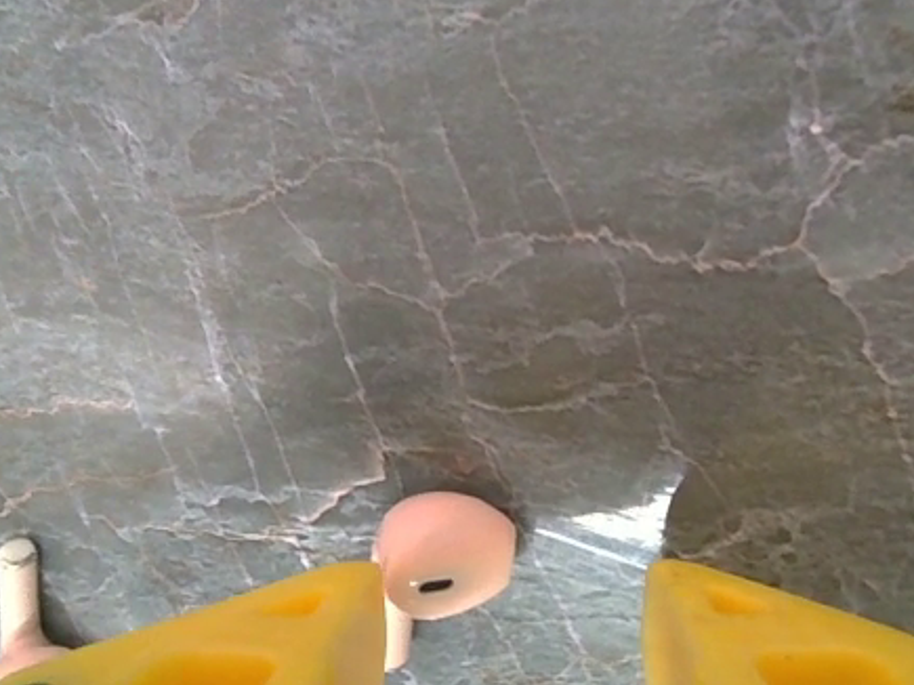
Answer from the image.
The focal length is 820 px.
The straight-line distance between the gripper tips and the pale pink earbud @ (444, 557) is one centimetre.
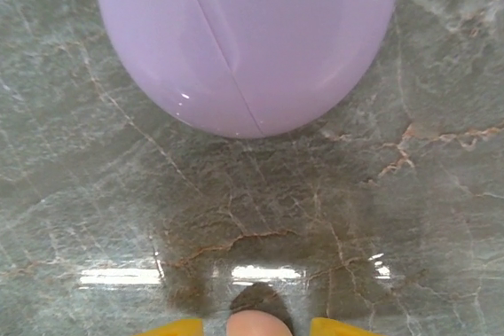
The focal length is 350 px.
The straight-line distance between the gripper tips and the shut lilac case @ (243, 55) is seven centimetres.
